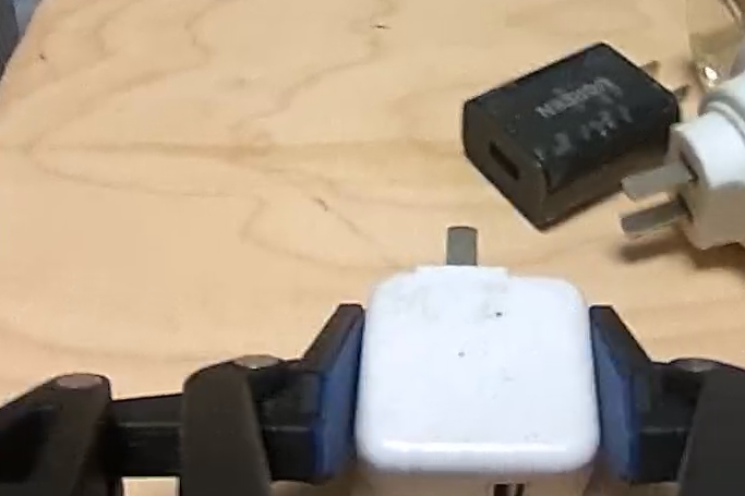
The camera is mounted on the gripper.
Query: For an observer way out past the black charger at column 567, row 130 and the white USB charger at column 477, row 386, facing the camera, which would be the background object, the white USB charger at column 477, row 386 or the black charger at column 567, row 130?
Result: The white USB charger.
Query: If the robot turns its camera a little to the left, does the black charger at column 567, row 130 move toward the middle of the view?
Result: No.
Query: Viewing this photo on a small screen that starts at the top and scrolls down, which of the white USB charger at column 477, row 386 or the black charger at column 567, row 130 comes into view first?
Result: The black charger.
